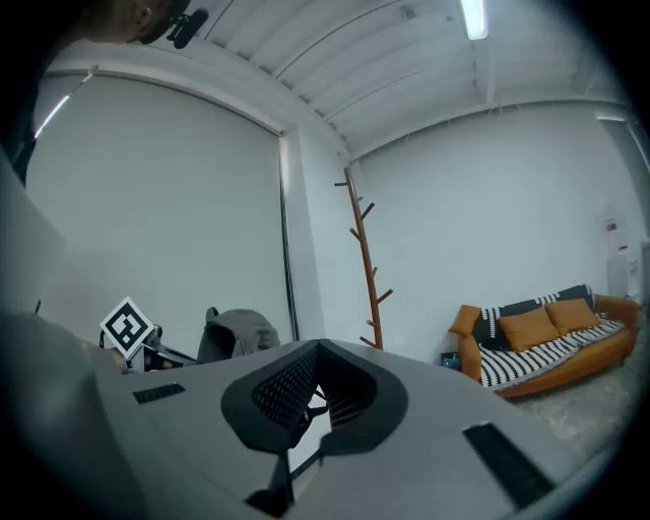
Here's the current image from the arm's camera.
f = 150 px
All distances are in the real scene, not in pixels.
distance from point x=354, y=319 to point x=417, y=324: 31.6 inches.
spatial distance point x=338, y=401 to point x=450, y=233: 67.5 inches.
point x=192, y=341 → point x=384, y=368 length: 33.6 inches.
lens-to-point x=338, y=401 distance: 3.0 inches.
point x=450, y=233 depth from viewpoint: 48.4 inches.
